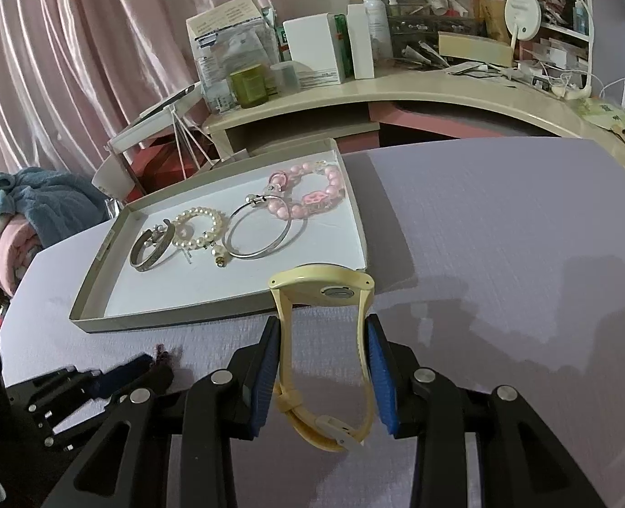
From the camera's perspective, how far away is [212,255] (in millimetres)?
248

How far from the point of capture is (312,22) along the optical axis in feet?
1.550

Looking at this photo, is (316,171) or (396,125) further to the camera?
(396,125)

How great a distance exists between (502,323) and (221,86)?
68.0 cm

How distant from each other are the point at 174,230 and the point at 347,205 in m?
0.181

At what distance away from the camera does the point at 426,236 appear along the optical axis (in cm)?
20.4

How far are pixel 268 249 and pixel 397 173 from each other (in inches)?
5.82

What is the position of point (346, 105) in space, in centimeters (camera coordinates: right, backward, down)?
(8.4, -63.9, -37.7)

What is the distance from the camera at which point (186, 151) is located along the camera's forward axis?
0.575 meters

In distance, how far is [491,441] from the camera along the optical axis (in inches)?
1.97

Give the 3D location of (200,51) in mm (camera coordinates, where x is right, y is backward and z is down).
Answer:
(-262, -482, -464)

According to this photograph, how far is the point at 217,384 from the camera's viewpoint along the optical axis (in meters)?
0.072

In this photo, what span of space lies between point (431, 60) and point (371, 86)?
234 millimetres

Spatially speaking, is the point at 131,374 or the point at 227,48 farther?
the point at 227,48

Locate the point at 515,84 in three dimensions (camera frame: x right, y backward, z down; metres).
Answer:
(0.486, -0.450, -0.412)

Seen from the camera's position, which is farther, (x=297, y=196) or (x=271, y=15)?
(x=271, y=15)

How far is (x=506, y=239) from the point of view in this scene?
182 millimetres

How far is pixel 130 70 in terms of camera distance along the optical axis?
26.86 inches

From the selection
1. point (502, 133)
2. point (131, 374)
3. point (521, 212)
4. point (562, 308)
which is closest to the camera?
point (562, 308)

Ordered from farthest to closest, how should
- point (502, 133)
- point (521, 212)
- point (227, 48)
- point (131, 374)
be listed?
point (227, 48) → point (502, 133) → point (521, 212) → point (131, 374)

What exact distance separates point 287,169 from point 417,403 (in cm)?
28.0

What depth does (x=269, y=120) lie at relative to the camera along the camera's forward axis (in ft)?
2.150

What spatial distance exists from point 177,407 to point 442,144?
0.342 m
